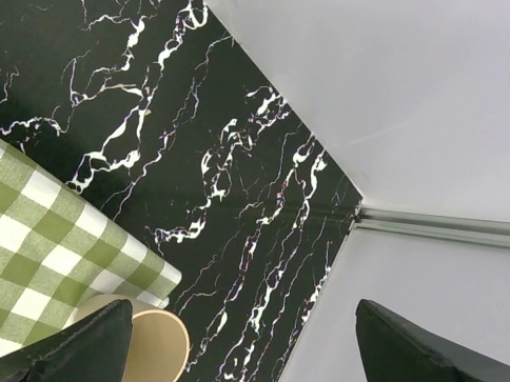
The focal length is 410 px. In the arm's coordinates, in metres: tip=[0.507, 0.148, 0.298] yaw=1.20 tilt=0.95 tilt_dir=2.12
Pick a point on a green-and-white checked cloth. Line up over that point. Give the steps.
Green-and-white checked cloth: pixel (6, 248)
Where the gripper would land: (41, 237)
Offset right in the image ≈ -0.026 m
Offset up in the image ≈ -0.007 m
Image right, in the arm's axes = (cos(yaw), sin(yaw)) = (cos(1.20), sin(1.20)) = (0.362, 0.932)
Image up, in the arm's axes = (-sin(yaw), cos(yaw)) = (-0.932, 0.362)
Move = offset right × image right + offset up × image up = -0.026 × (0.362, 0.932) + (-0.007) × (-0.932, 0.362) = (-0.003, -0.027) m
Target = tip + move = (0.507, 0.148) + (-0.003, -0.027) = (0.504, 0.121) m
Length of the move = √((-0.003)² + (-0.027)²) = 0.027 m
Lined up before moving (within 0.02 m)? 0.027 ≥ 0.02, so no
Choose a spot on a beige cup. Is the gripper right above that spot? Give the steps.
Beige cup: pixel (156, 359)
Where the gripper would land: (41, 237)
Offset right in the image ≈ 0.072 m
Offset up in the image ≈ -0.110 m
Image right, in the arm's axes = (cos(yaw), sin(yaw)) = (cos(1.20), sin(1.20)) = (0.362, 0.932)
Image up, in the arm's axes = (-sin(yaw), cos(yaw)) = (-0.932, 0.362)
Move = offset right × image right + offset up × image up = 0.072 × (0.362, 0.932) + (-0.110) × (-0.932, 0.362) = (0.129, 0.027) m
Target = tip + move = (0.507, 0.148) + (0.129, 0.027) = (0.636, 0.175) m
Length of the move = √(0.129² + 0.027²) = 0.132 m
Lined up (within 0.02 m)? 0.132 ≥ 0.02, so no
